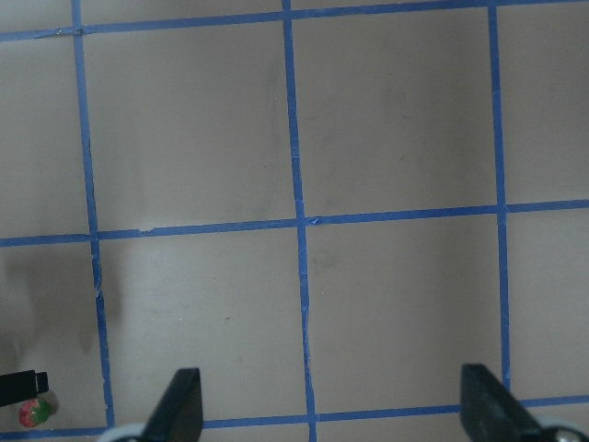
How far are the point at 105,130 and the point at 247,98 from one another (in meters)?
0.17

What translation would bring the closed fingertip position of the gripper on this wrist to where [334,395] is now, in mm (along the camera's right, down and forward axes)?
(34, 149, 351)

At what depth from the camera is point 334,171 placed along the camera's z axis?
0.50 metres

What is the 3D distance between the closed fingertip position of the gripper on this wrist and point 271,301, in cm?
35.1

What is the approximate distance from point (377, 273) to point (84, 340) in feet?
1.17

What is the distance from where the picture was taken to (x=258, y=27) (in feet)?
1.61

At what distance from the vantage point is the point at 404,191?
0.50 m

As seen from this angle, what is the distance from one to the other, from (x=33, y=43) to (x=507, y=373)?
2.231 ft

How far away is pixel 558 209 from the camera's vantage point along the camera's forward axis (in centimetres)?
50.2

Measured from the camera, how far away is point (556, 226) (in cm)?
50.4

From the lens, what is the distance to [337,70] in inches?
19.49

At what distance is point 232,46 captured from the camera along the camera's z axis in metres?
0.49

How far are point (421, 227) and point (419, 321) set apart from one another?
0.367ft

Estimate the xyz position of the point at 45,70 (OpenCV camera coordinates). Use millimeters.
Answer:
(-291, -177, 494)

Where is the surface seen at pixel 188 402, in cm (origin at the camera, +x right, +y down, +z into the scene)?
(-3.3, 5.5, 12.9)

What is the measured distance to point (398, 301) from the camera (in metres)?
0.51

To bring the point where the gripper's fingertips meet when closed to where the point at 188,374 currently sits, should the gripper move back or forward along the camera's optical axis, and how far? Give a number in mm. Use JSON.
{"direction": "back", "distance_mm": 21}

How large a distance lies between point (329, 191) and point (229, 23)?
22.5cm

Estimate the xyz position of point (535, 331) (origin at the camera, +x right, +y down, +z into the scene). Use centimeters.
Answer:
(28.6, 13.0, 50.9)

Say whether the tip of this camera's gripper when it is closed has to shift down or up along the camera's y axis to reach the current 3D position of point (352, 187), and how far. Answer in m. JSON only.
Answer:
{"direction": "up", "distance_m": 0.099}

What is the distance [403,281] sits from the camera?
50.7 centimetres

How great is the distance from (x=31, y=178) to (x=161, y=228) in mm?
163
